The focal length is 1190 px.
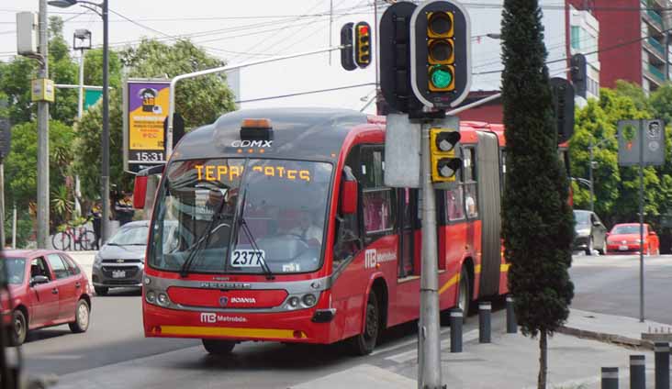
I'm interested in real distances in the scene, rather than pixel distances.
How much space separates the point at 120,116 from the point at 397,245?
35889 mm

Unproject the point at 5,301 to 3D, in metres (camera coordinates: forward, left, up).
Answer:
(2.66, 0.74, -0.24)

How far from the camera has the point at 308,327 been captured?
513 inches

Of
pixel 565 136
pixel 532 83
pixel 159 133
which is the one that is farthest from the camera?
pixel 159 133

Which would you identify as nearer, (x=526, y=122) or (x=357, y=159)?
(x=526, y=122)

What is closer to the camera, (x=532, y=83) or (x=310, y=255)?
(x=532, y=83)

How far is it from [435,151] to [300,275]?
3.11 metres

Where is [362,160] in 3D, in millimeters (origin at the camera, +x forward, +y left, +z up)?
(14898, -329, 433)

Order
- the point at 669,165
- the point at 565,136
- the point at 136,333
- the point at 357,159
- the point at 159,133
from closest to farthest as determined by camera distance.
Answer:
the point at 565,136 < the point at 357,159 < the point at 136,333 < the point at 159,133 < the point at 669,165

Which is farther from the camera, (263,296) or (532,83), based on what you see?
(263,296)

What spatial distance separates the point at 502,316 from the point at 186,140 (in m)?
7.87

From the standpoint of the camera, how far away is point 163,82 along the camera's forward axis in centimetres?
3653

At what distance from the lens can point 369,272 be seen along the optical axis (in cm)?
1457

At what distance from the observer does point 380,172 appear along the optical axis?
51.1ft

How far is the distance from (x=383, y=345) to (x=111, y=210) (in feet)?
116

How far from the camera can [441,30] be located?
10312 mm

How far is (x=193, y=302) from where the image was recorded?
1331cm

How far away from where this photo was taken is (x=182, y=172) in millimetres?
14133

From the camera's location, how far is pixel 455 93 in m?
10.3

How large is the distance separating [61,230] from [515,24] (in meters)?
47.1

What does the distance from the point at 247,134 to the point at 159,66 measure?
3657 centimetres

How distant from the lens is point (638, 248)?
48469 mm

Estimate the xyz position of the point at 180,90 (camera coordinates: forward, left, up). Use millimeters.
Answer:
(49031, 6438, 4311)
